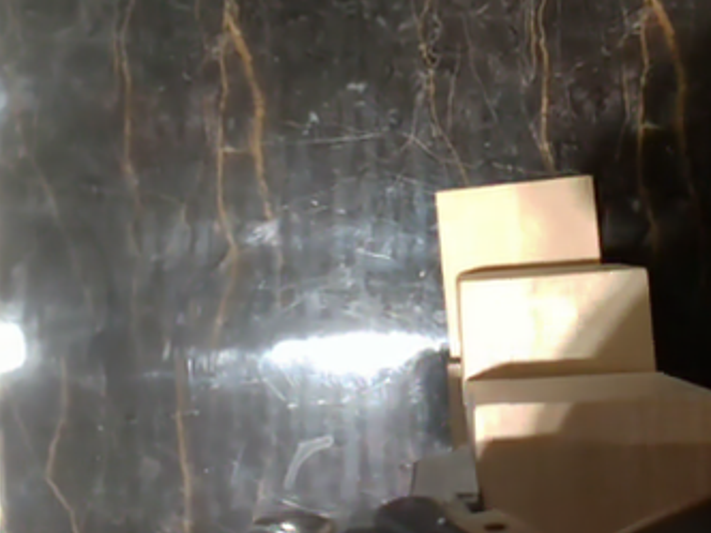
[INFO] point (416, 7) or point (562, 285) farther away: Point (416, 7).
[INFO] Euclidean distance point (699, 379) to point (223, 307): 167 millimeters.
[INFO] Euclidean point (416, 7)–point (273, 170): 76 millimeters.
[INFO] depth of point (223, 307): 345 millimeters.
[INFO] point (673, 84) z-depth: 328 millimeters.
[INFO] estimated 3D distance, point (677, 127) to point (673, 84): 15 millimeters.
